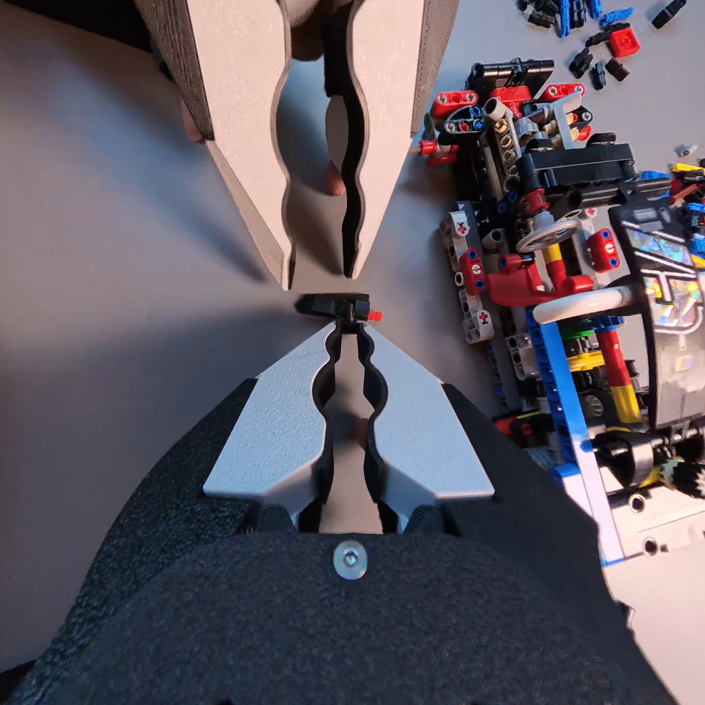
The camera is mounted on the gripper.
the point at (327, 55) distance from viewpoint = 11.0 cm
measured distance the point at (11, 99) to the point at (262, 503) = 24.2 cm
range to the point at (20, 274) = 14.3 cm
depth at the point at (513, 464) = 7.0 cm
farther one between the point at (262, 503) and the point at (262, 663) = the point at (262, 503)
